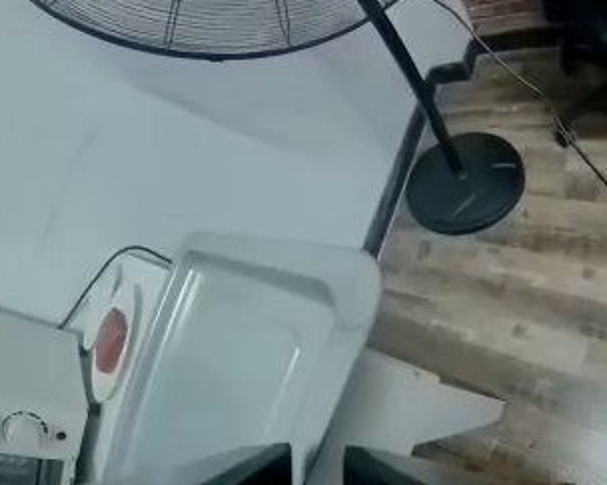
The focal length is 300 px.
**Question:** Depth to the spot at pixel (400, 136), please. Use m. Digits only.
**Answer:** 1.073

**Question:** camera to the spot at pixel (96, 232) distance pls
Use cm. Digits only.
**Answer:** 50.3

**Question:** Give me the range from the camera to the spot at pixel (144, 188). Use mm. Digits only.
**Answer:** 556

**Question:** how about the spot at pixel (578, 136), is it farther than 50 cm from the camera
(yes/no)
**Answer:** yes

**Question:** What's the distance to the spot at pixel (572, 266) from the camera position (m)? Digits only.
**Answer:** 0.648

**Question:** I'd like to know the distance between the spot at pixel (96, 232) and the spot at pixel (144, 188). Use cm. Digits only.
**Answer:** 12.1

